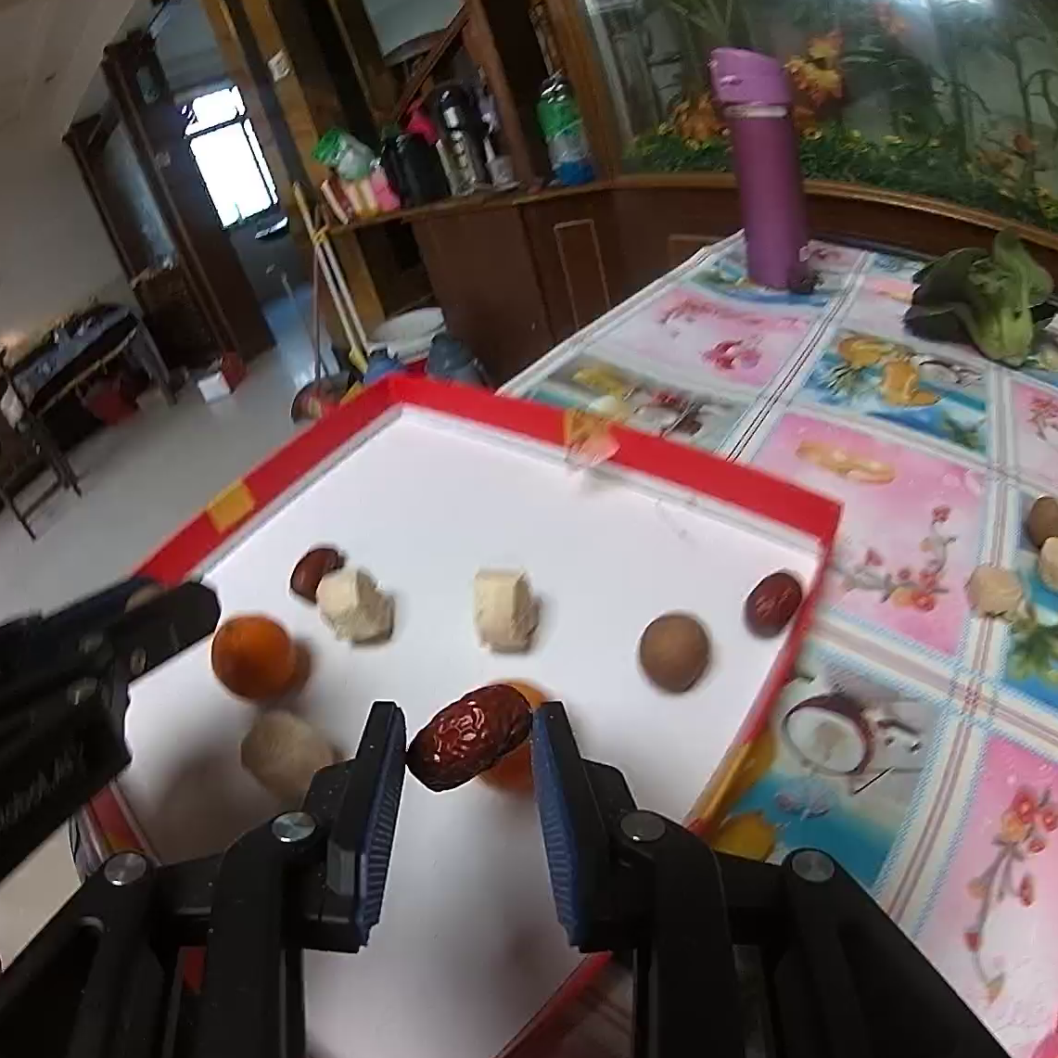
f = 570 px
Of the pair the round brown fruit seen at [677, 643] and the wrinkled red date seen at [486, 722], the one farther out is the round brown fruit.
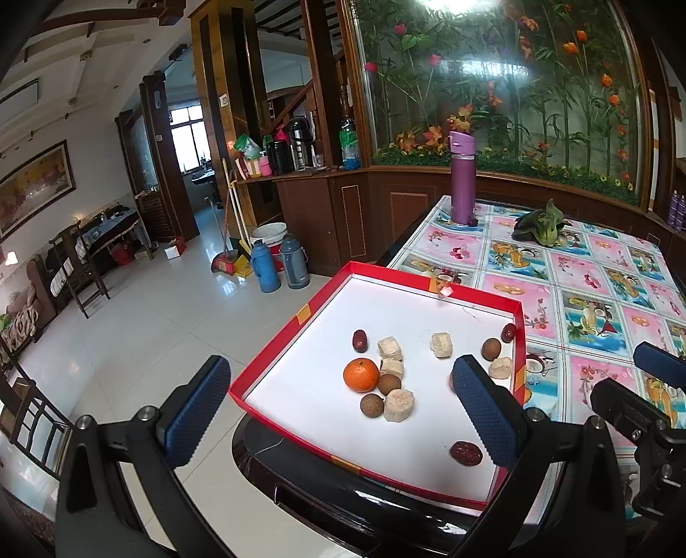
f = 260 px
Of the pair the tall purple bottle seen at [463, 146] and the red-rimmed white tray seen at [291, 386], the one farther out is the tall purple bottle.
